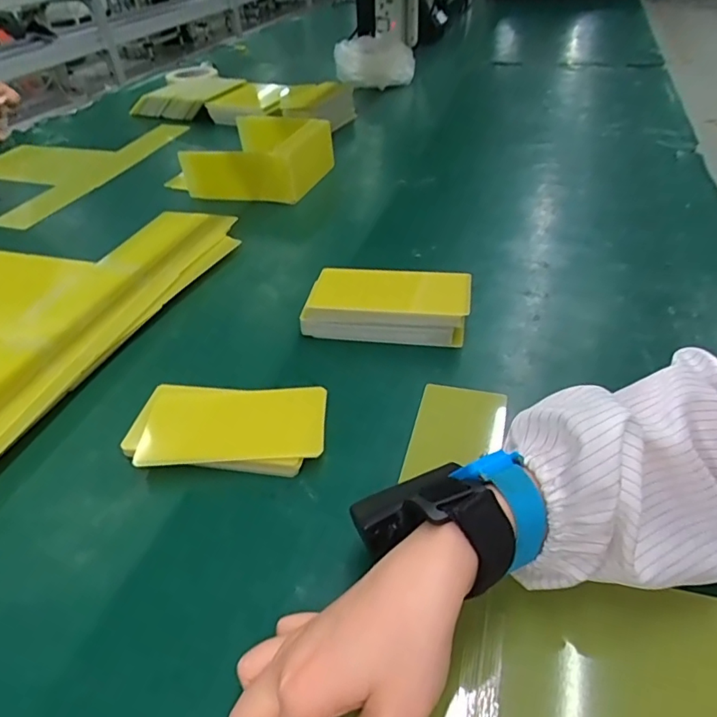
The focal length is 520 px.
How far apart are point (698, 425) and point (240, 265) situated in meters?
0.472

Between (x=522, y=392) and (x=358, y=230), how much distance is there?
0.392 metres

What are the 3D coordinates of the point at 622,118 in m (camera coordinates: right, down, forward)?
(0.464, -0.422, 0.914)

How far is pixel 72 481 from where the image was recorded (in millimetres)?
381

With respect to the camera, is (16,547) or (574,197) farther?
(574,197)

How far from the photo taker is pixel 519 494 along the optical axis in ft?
0.832

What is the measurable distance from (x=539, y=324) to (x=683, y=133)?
0.596 meters

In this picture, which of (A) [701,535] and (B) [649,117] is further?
(B) [649,117]

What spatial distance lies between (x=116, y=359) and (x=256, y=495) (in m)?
0.210

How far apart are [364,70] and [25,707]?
1213 mm

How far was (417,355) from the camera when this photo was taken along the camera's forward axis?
0.474 m

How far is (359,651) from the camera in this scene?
0.214 metres

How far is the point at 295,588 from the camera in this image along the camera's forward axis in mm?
309

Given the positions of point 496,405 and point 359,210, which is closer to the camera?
point 496,405

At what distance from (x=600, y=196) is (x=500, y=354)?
14.87 inches

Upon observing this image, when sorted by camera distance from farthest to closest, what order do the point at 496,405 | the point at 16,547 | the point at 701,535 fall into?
the point at 496,405
the point at 16,547
the point at 701,535

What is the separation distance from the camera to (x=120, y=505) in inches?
14.37

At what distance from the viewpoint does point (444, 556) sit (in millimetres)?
230

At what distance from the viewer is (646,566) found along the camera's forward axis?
0.260 m

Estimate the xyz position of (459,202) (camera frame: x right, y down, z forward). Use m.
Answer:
(0.135, -0.210, 0.699)

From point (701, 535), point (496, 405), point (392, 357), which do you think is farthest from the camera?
point (392, 357)

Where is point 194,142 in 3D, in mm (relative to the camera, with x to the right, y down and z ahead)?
(-305, -401, 964)

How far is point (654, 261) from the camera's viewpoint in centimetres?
56.5
